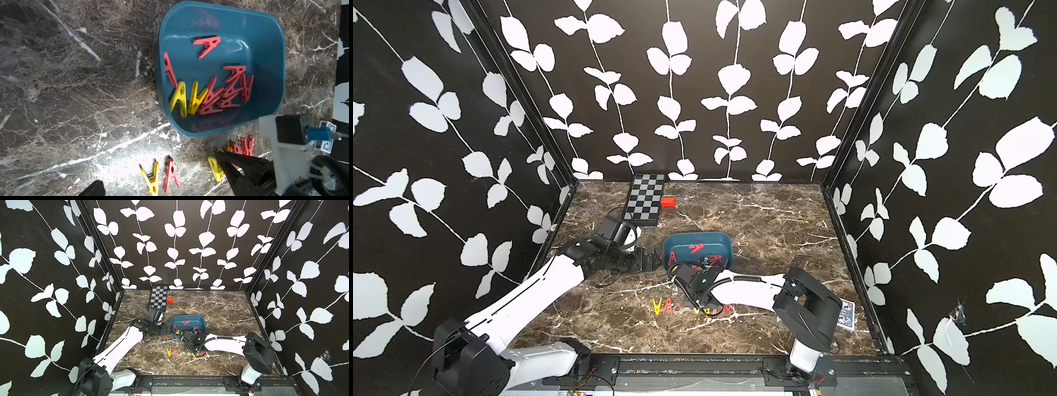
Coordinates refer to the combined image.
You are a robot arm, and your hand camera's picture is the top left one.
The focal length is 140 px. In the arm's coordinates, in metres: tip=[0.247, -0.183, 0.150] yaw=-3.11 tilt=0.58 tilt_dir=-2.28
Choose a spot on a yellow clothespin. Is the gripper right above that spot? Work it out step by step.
Yellow clothespin: at (215, 168)
Where the gripper would land: (134, 137)
Gap right in the image ≈ 0.152 m
Gap up in the image ≈ -0.071 m
Image right, in the arm's axes = (cos(yaw), sin(yaw)) = (cos(-3.11), sin(-3.11)) = (-1.000, -0.032)
Image up, in the arm's axes = (-sin(yaw), cos(yaw)) = (0.032, -1.000)
Move = gap right × image right + gap up × image up = 0.152 × (-1.000, -0.032) + (-0.071) × (0.032, -1.000) = (-0.154, 0.066) m
New position = tip + move = (0.247, -0.183) + (-0.154, 0.066) = (0.093, -0.117) m
Length of the move = √((-0.154)² + 0.066²) = 0.168 m
Lined up (within 0.02 m)? 0.168 ≥ 0.02, so no
